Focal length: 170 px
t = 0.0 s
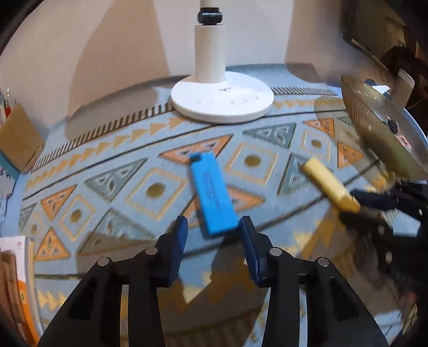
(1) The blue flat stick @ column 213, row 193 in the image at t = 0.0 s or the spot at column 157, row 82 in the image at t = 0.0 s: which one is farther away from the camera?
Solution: spot at column 157, row 82 in the image at t = 0.0 s
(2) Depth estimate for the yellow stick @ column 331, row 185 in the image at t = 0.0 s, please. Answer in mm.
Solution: 132
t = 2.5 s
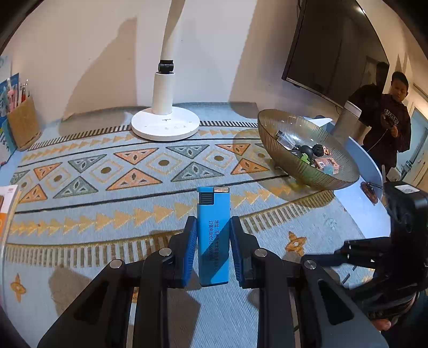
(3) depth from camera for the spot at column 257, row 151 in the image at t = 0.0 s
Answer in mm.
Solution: 171
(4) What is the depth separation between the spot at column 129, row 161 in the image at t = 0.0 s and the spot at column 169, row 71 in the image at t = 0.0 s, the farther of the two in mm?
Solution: 93
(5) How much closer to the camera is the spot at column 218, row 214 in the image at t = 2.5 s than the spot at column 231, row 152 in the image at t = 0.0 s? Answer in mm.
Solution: 54
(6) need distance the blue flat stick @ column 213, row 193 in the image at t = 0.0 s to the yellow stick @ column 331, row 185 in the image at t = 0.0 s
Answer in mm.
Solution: 117
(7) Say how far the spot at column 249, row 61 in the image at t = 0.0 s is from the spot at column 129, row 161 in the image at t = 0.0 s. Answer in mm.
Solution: 314
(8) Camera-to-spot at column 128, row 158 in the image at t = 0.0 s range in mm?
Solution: 169
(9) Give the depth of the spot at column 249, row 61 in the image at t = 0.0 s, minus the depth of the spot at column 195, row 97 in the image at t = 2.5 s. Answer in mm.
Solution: -144
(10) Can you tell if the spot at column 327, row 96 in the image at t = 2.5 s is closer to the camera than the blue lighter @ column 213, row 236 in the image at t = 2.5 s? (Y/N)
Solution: N
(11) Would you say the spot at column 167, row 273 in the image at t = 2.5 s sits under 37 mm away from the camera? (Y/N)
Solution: N
